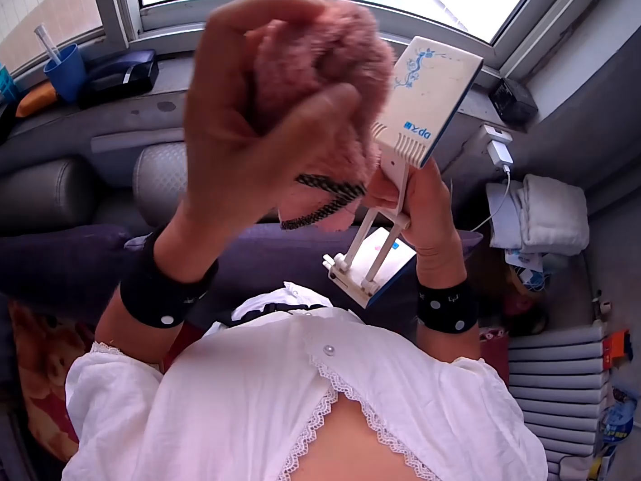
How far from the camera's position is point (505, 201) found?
0.61 metres

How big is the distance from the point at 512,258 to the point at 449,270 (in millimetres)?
523

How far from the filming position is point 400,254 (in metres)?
0.32

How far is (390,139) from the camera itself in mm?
173

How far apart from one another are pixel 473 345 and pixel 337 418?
0.20 meters

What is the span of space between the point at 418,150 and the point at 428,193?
0.04 m

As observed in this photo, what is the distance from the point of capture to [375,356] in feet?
0.68

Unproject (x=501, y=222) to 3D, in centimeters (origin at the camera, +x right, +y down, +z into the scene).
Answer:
(46.6, -4.8, 61.1)

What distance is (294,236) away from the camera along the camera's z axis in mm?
459

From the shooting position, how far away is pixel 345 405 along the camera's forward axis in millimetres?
167

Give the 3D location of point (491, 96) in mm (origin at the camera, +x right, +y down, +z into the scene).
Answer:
(393, -339, 493)

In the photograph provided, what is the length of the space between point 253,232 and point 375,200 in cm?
26.6

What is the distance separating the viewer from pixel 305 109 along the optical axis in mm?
90

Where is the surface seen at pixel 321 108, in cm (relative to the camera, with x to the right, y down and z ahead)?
(0.0, -4.6, 8.9)

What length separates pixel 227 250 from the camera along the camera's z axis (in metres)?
0.44

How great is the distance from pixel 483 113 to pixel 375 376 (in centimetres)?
55.4

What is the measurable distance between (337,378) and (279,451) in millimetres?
66

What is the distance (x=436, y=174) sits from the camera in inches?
7.30
